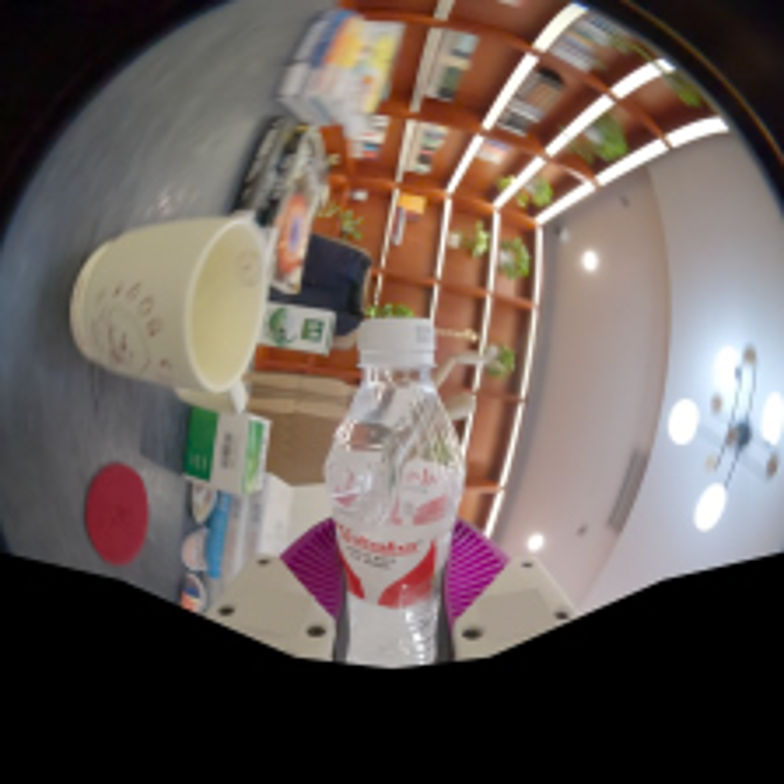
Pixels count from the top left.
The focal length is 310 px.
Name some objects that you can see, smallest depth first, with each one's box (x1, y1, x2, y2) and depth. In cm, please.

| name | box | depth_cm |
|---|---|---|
| cream mug | [70, 214, 273, 410] | 8.9 |
| green white box | [186, 406, 270, 497] | 26.8 |
| book stack | [234, 116, 329, 294] | 29.7 |
| green white box | [259, 301, 336, 354] | 35.1 |
| book stack | [406, 122, 448, 175] | 154.1 |
| green potted plant | [318, 203, 364, 242] | 218.4 |
| green potted plant | [497, 238, 528, 280] | 221.8 |
| green potted plant | [462, 220, 490, 259] | 222.6 |
| green potted plant | [486, 343, 514, 378] | 233.0 |

